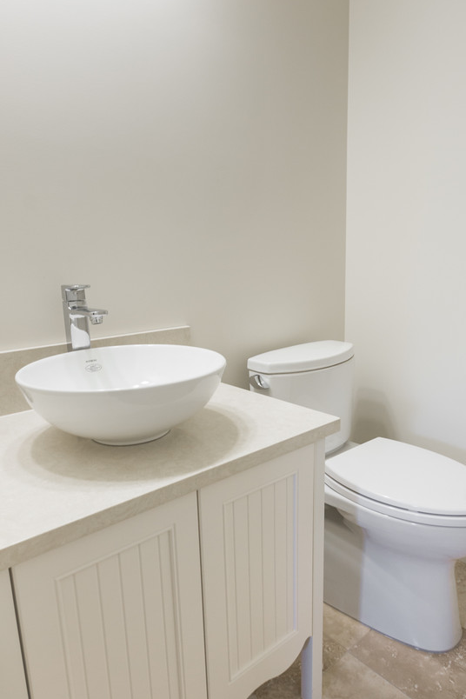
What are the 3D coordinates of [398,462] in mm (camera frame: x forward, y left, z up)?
(1513, -515, -350)

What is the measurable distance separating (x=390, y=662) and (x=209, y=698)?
0.66m

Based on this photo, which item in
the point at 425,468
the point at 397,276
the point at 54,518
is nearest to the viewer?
the point at 54,518

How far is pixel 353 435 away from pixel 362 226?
0.87 m

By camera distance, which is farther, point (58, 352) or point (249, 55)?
point (249, 55)

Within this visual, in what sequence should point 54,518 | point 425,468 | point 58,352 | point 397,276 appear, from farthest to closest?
point 397,276, point 425,468, point 58,352, point 54,518

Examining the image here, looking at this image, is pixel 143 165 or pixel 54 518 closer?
pixel 54 518

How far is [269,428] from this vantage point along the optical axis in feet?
3.44

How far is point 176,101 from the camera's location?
139 cm

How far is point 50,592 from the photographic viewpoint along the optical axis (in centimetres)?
73

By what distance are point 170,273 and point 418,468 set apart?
0.94 metres

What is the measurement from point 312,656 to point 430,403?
3.26 ft

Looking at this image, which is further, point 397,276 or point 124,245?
point 397,276

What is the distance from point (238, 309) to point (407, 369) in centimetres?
72

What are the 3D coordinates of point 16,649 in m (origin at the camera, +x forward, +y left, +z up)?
(0.71, 0.31, -0.43)

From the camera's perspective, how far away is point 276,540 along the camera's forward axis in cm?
105

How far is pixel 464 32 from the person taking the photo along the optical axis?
5.09 feet

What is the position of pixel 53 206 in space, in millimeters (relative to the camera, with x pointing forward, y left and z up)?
(1204, 430, 343)

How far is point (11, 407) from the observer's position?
1.17 metres

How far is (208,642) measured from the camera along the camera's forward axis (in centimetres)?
95

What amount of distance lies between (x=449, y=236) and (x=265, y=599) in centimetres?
130

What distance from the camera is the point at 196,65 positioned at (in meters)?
1.43

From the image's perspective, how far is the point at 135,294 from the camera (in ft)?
4.51
